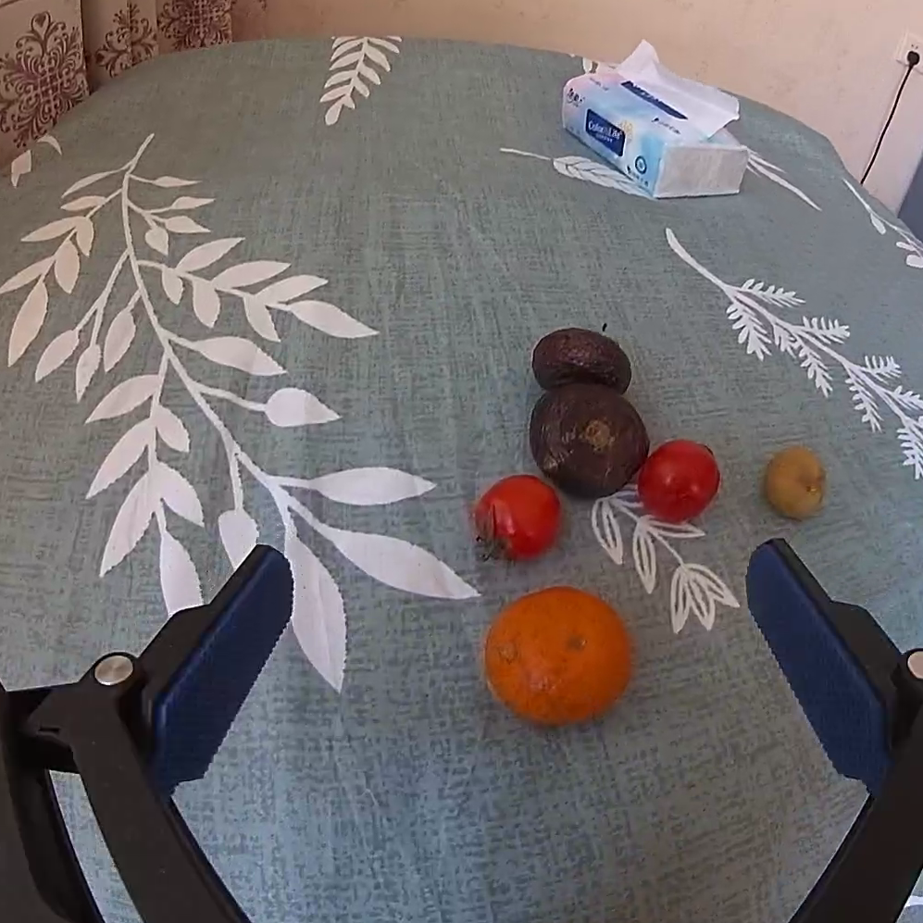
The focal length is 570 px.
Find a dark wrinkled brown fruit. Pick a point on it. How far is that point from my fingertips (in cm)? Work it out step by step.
Where the fingertips would meet: pixel (517, 534), depth ≈ 13.1 cm
Dark wrinkled brown fruit: pixel (589, 440), depth ≈ 19.5 cm
Forward = object depth - fingertip depth = 19.5 - 13.1 = 6.4 cm
Right of the fingertips ≈ 2.5 cm
Down from the fingertips ≈ -1.6 cm
Distance = √(forward² + right² + down²) = √(6.4² + 2.5² + (-1.6)²) = 7.1 cm
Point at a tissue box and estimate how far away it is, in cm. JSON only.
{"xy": [619, 118], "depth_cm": 36.8}
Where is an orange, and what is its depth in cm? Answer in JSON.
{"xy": [558, 649], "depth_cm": 13.4}
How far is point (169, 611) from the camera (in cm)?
14.1
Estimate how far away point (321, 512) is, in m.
0.179
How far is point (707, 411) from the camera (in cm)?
24.2
